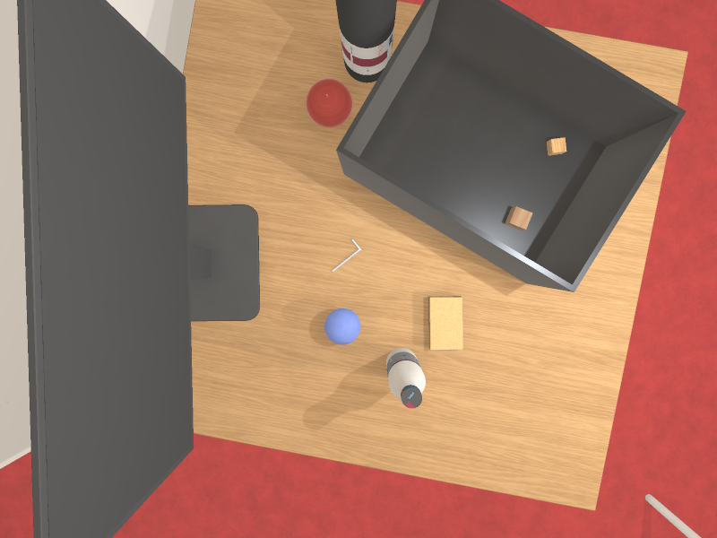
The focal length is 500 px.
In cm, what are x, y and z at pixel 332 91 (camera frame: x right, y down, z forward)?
(-4.4, -30.8, 85.8)

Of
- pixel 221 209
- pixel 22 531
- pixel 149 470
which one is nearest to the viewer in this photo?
pixel 149 470

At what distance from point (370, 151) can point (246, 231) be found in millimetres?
277

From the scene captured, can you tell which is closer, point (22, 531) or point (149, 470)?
point (149, 470)

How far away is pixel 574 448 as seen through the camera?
0.940 metres

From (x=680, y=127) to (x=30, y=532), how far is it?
114.99 inches

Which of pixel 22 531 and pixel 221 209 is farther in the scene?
pixel 22 531

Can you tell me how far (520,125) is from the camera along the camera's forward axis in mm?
923

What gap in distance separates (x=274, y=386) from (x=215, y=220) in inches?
13.25

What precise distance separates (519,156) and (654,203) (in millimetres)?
266

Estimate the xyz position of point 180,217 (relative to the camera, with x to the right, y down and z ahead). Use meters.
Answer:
(-0.275, -0.080, 0.766)

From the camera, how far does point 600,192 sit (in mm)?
818

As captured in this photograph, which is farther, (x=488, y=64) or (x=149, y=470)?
(x=488, y=64)

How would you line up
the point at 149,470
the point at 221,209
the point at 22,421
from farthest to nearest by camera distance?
the point at 221,209 → the point at 22,421 → the point at 149,470

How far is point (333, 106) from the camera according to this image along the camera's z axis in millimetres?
860

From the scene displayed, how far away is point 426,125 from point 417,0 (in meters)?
1.175

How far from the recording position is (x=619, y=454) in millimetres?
1872

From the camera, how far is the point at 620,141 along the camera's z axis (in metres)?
0.863

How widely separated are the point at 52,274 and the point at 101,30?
0.282m

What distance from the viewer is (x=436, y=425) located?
3.102ft

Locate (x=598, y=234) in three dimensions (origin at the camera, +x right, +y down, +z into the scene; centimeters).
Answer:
(35.2, -5.1, 72.8)

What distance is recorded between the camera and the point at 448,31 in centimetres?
85.1

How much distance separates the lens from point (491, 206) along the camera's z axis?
92.9 cm
